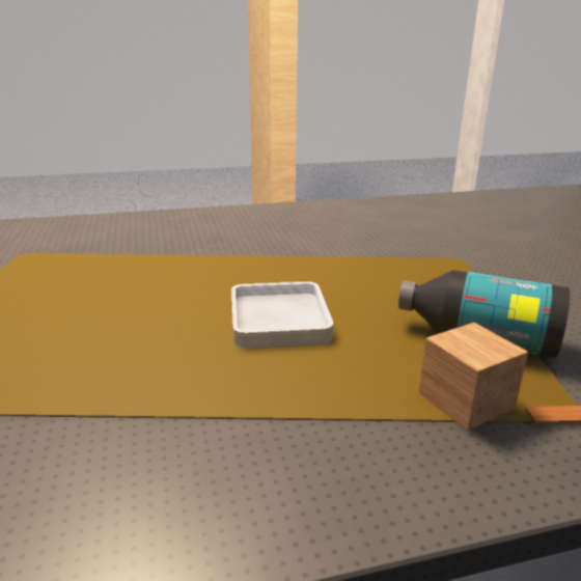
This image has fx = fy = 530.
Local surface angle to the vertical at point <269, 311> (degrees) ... 90 degrees
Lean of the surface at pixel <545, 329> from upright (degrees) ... 11 degrees
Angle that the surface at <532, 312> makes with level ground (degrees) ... 57 degrees
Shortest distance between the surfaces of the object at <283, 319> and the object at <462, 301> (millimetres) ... 70mm
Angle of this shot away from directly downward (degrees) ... 65 degrees
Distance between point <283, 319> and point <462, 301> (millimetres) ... 183mm
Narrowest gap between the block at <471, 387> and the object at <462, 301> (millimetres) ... 41mm
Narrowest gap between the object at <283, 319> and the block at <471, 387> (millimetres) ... 111mm
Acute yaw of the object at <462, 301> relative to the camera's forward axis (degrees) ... 68 degrees
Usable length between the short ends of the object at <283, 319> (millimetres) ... 105mm
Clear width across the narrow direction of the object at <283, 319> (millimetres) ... 92mm
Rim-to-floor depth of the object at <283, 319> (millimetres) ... 13mm
